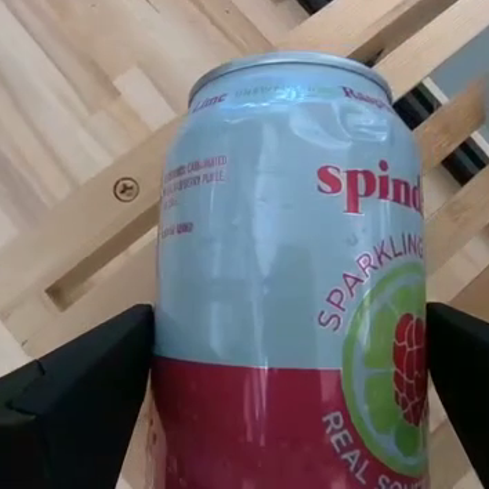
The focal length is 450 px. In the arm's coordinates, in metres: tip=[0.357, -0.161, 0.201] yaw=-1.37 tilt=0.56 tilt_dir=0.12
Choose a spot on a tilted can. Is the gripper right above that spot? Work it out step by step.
Tilted can: pixel (296, 270)
Spot straight below the gripper: (292, 318)
Offset right in the picture ≈ -0.003 m
Offset up in the picture ≈ 0.009 m
Picture right, in the arm's axes = (cos(yaw), sin(yaw)) = (cos(-1.37), sin(-1.37)) = (0.199, -0.980)
Picture up, in the arm's axes = (-sin(yaw), cos(yaw)) = (0.980, 0.199)
Move = offset right × picture right + offset up × picture up = -0.003 × (0.199, -0.980) + 0.009 × (0.980, 0.199) = (0.008, 0.005) m
Target = tip + move = (0.357, -0.161) + (0.008, 0.005) = (0.365, -0.156) m
Distance to move = √(0.008² + 0.005²) = 0.009 m
Lined up (within 0.02 m)? 0.009 < 0.02, so yes
